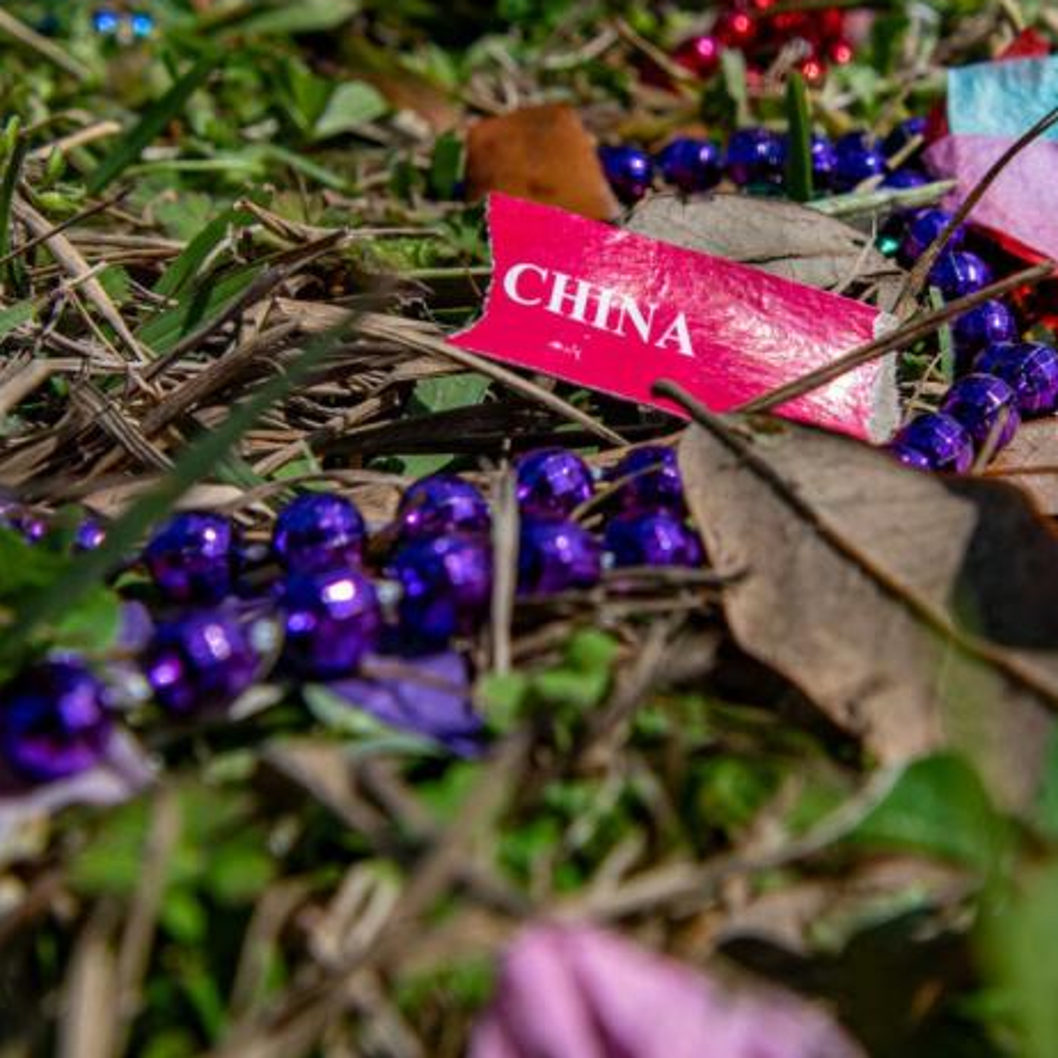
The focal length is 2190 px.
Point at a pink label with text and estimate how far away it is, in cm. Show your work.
Pixel: (667, 319)
Edges: (493, 278), (891, 388)
Size in the image = sqrt((891 - 493)^2 + (388 - 278)^2) = 413 px
Physical size ≈ 3.2 cm
Distance from the camera = focal length * physical size / size in the image = 2190 * 3.2 / 413 = 17.0 cm
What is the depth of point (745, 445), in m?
0.153
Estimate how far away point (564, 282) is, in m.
0.172
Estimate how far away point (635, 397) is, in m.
0.167
